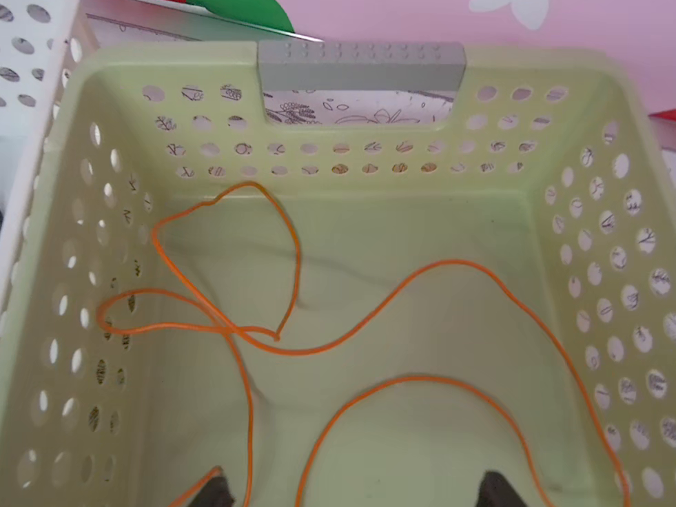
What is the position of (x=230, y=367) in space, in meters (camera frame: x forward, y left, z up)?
(0.208, 0.047, -0.046)

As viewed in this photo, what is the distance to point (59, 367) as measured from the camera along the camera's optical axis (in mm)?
147

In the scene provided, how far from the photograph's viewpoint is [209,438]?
0.197 meters

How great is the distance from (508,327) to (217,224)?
0.148 m

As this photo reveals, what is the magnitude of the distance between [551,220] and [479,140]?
0.175 feet

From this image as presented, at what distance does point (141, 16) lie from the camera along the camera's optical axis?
1.013ft

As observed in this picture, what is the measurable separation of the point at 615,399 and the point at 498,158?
10.9cm

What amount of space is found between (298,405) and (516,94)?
15.2 centimetres

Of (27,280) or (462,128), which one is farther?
(462,128)

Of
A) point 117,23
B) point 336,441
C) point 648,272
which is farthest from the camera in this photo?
point 117,23

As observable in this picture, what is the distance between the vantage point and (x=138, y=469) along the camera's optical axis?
0.191 metres

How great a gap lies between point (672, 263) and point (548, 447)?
0.092m

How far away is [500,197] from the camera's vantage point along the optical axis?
0.790 feet

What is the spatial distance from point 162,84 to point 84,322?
0.085m

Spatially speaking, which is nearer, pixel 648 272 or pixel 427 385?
pixel 648 272

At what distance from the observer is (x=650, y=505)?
0.164 m

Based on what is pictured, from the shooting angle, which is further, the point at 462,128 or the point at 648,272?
the point at 462,128

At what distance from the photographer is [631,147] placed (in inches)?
6.59

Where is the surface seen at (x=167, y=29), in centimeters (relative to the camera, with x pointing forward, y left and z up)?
(30.4, 11.1, 13.7)

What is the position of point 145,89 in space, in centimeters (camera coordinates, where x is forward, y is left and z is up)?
(17.5, 7.2, 5.8)

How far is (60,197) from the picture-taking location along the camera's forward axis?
15.0 cm

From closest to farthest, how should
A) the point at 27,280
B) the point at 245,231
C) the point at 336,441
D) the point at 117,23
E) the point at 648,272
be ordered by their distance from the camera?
1. the point at 27,280
2. the point at 648,272
3. the point at 336,441
4. the point at 245,231
5. the point at 117,23

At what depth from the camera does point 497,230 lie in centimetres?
23.7
